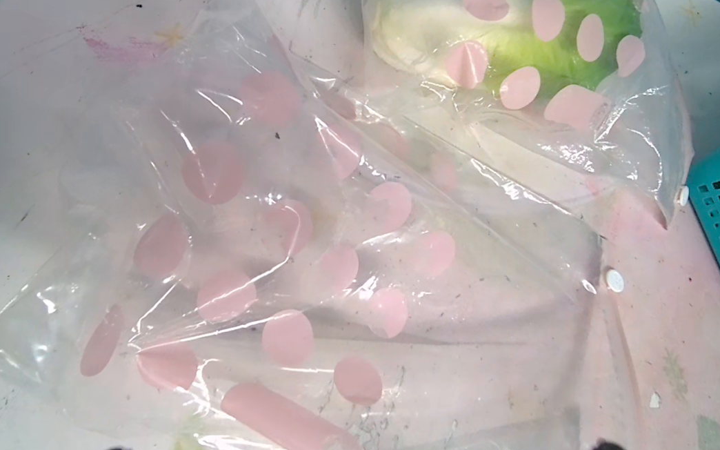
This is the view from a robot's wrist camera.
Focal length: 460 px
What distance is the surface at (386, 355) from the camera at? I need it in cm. Roughly 28.7 cm
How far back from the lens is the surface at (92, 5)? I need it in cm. Roughly 26.4 cm
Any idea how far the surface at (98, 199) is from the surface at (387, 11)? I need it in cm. Roughly 18.9 cm
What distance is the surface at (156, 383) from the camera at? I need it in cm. Roughly 24.4 cm
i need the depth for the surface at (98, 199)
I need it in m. Roughly 0.249 m
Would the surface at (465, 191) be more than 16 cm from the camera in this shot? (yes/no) Yes
